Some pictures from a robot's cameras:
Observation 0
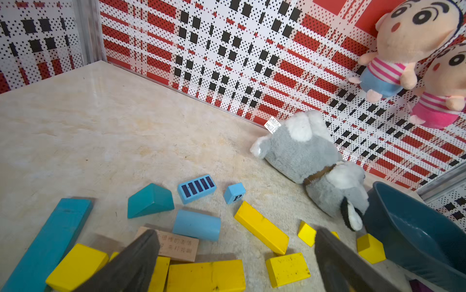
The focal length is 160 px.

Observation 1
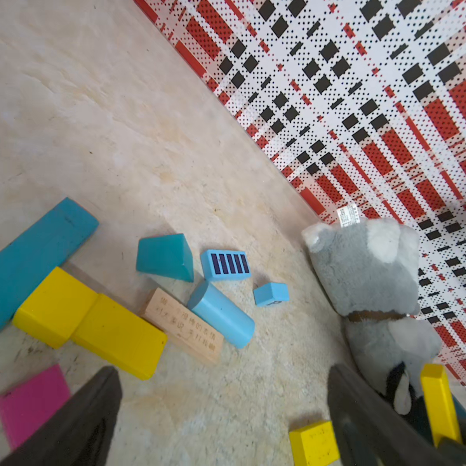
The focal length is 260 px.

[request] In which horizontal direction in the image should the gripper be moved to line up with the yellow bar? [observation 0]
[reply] left
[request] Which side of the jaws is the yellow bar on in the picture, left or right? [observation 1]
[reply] right
